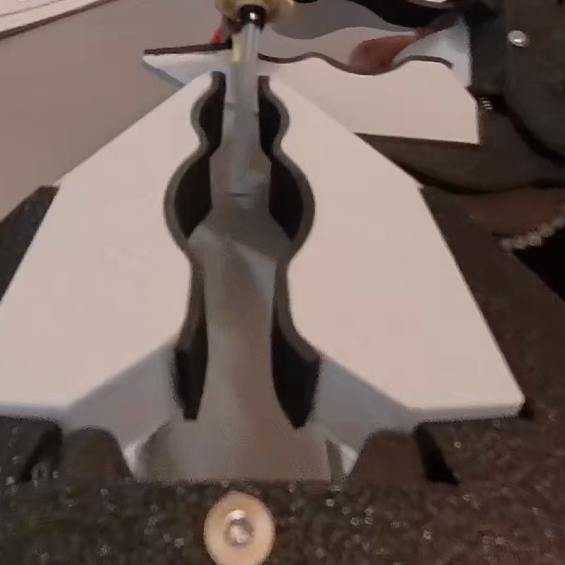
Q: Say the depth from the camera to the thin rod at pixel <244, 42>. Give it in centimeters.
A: 13.7 centimeters
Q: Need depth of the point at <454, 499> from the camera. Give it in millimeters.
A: 61 millimeters
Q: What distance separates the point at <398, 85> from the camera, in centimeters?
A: 16.4 centimeters
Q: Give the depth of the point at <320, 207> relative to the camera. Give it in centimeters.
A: 9.3 centimeters
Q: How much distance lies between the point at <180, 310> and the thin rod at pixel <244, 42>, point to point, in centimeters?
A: 8.8 centimeters
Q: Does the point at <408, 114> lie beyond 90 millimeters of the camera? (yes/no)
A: yes
